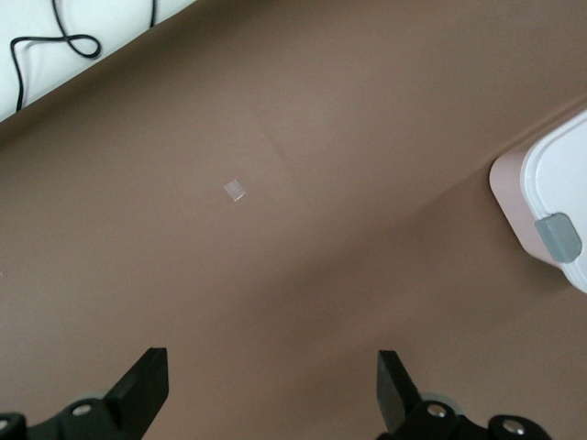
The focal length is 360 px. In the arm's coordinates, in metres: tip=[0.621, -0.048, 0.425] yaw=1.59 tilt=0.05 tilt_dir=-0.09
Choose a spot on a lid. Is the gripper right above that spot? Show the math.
Lid: pixel (553, 176)
Going straight down, the gripper lands at: (291, 225)
Offset right in the picture ≈ 0.329 m
Offset up in the picture ≈ 0.077 m
Picture right, in the arm's axes = (cos(yaw), sin(yaw)) = (cos(1.59), sin(1.59)) = (-0.019, 1.000)
Picture up, in the arm's axes = (-sin(yaw), cos(yaw)) = (-1.000, -0.019)
Move = offset right × picture right + offset up × picture up = 0.329 × (-0.019, 1.000) + 0.077 × (-1.000, -0.019) = (-0.083, 0.328) m
New position = tip + move = (0.621, -0.048) + (-0.083, 0.328) = (0.538, 0.280) m
Distance to move = √((-0.083)² + 0.328²) = 0.338 m
Lined up (within 0.02 m)? 0.338 ≥ 0.02, so no
